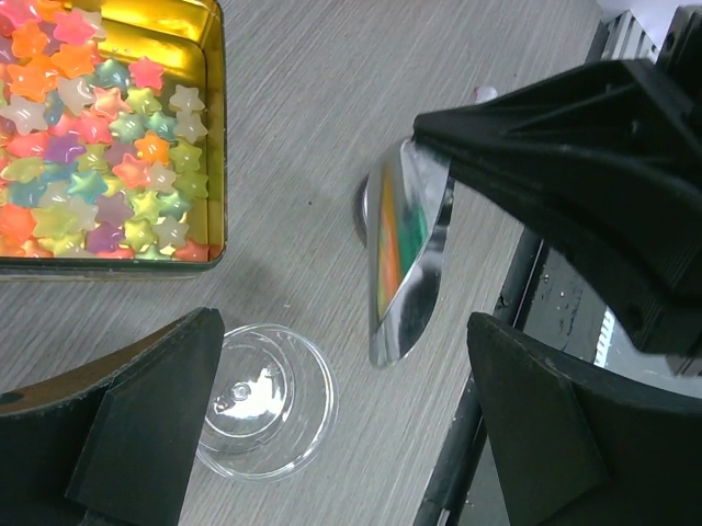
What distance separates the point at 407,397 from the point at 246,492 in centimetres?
13.8

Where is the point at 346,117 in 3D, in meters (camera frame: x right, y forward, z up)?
(-0.005, 0.358, 0.123)

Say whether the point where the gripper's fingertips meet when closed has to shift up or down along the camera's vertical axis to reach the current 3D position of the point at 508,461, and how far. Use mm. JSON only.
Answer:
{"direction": "down", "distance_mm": 32}

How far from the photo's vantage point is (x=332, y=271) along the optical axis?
0.328m

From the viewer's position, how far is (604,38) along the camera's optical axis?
0.632m

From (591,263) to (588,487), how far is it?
0.086m

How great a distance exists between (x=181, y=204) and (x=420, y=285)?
0.183 metres

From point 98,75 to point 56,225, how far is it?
9.7 cm

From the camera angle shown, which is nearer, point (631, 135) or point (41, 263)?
point (631, 135)

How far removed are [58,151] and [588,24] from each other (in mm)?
663

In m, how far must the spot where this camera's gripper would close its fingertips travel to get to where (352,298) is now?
0.183

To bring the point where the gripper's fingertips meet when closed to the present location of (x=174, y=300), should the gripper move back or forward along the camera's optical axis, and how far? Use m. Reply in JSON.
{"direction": "forward", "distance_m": 0.120}

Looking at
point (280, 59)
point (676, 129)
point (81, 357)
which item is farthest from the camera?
point (280, 59)

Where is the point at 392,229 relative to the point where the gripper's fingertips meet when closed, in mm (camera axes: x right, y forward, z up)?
(18, 12, 32)

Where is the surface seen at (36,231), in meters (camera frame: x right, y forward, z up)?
(-0.169, 0.229, 0.018)

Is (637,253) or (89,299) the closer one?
(637,253)

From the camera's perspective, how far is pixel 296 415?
0.295 meters

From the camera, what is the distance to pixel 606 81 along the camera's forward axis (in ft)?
0.480

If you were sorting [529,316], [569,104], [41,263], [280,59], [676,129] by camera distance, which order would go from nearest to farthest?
[676,129], [569,104], [41,263], [280,59], [529,316]

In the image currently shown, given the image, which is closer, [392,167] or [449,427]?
[392,167]

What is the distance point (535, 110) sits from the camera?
160mm

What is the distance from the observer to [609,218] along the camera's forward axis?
12.9 centimetres

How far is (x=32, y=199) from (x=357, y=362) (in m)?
0.228

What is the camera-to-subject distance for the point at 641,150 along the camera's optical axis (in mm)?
130

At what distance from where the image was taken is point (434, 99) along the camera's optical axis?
0.414m

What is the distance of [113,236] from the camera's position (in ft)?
0.813

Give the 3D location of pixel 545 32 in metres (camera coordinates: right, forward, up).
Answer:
(0.242, 0.533, 0.292)
